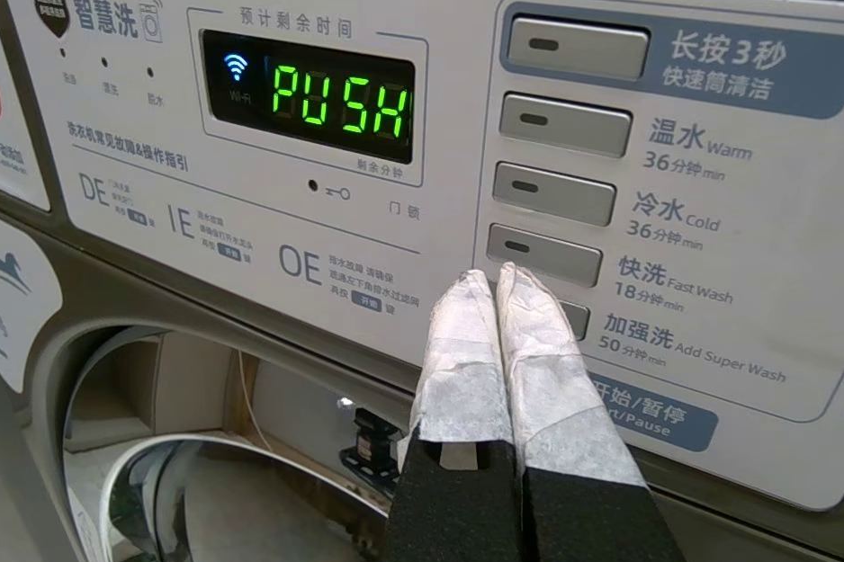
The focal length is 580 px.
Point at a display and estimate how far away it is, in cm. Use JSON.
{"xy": [341, 101], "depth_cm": 16.6}
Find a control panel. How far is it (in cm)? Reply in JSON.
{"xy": [767, 209], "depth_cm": 12.6}
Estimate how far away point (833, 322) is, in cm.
13.0
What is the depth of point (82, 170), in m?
0.237
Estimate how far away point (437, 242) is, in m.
0.168
